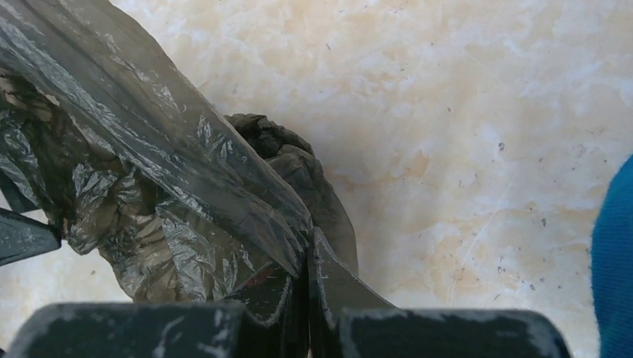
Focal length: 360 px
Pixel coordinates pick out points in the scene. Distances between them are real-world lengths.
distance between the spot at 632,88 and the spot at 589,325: 15.2 cm
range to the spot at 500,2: 26.4 cm
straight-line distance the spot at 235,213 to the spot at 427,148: 18.7 cm
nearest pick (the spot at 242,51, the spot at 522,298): the spot at 522,298
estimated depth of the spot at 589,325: 21.4 cm
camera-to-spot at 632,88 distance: 22.8 cm
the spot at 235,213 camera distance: 11.4 cm
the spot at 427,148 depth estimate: 26.4 cm
